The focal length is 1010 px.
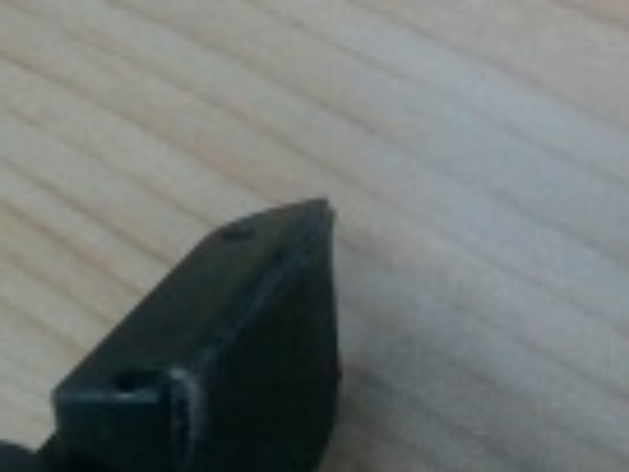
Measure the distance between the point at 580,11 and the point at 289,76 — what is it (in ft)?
0.16

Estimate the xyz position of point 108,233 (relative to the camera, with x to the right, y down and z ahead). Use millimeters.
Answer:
(-30, 0, 165)

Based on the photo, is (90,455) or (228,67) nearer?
(90,455)

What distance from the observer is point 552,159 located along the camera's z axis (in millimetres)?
148

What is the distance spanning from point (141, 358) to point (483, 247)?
0.08 metres

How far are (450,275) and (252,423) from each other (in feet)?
0.22

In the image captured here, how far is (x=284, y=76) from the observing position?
0.547ft

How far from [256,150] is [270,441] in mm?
81

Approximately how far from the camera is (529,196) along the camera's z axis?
0.484 ft

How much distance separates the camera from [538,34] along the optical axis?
0.16 metres

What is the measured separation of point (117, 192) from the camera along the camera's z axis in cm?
16.7

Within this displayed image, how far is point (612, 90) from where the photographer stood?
0.15m

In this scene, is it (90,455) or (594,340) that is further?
(594,340)

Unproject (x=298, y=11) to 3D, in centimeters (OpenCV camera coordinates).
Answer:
(-0.2, -3.7, 17.1)

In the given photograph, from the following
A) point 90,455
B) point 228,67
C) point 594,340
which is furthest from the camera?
point 228,67

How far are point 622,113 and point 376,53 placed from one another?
1.61 inches

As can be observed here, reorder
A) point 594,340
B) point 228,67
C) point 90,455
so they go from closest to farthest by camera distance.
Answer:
point 90,455 → point 594,340 → point 228,67

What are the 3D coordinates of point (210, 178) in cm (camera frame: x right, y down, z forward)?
(-1.5, -0.9, 16.4)

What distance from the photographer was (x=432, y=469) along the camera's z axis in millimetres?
137

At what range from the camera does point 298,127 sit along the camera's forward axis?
163mm

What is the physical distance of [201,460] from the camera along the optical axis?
77mm

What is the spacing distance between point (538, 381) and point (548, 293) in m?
0.01
